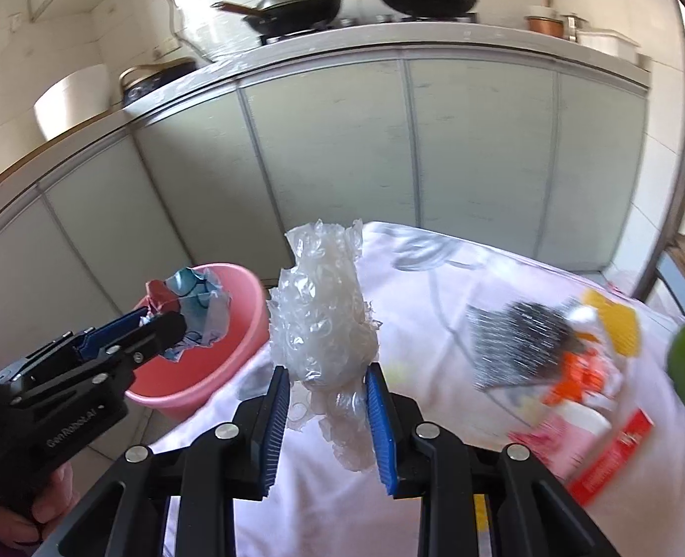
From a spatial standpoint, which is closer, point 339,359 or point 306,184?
point 339,359

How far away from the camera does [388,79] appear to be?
1.949 feet

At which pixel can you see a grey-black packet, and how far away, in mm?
(520, 345), 222 mm

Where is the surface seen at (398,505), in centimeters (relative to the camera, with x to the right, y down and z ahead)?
(4.2, 16.0, 17.2)

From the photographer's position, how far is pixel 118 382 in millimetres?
104

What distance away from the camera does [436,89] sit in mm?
593

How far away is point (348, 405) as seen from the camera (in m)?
0.118

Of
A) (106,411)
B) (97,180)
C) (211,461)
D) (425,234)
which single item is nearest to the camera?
(211,461)

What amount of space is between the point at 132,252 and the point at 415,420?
36.01 inches

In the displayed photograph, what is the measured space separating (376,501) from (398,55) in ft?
2.515

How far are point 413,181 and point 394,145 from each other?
0.374 ft

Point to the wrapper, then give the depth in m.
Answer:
(194, 305), 0.167 m

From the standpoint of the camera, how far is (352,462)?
0.132 m

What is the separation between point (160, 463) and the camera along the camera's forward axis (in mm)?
60

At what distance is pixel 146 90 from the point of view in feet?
2.258

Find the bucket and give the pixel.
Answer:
[226,345]

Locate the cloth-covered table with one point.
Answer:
(342,531)

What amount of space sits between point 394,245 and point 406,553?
1.076ft

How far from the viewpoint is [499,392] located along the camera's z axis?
0.735 feet

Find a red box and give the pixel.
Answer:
(609, 455)

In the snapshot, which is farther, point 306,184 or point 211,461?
point 306,184

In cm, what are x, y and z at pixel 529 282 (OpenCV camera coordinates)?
(20.7, 0.2, 29.5)
